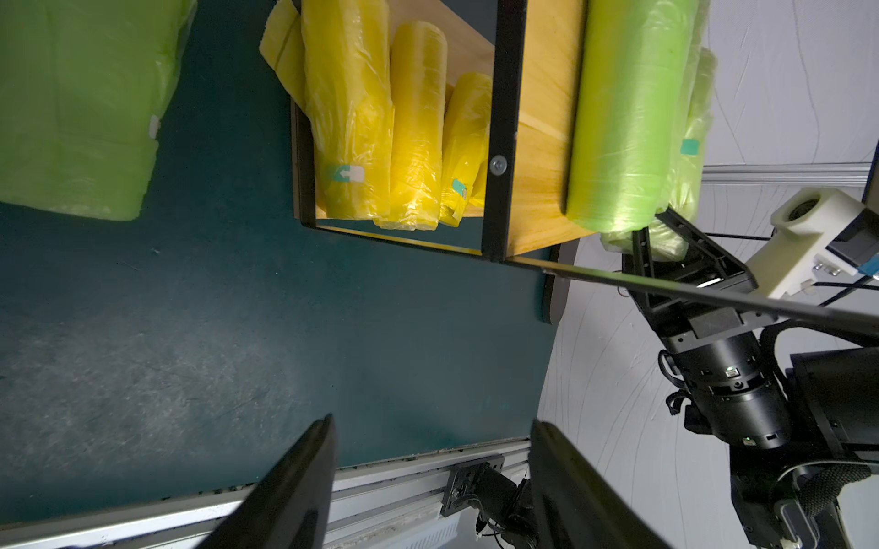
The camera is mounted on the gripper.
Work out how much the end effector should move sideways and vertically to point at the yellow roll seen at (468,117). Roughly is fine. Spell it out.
Right three centimetres / up seven centimetres
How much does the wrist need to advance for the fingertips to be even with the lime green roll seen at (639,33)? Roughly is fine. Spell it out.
Nine centimetres
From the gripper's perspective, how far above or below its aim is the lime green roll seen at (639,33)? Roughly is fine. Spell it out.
Up eleven centimetres
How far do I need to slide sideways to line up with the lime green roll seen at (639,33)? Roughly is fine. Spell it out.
Right eight centimetres
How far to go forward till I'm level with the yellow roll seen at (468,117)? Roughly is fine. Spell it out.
Twenty-five centimetres
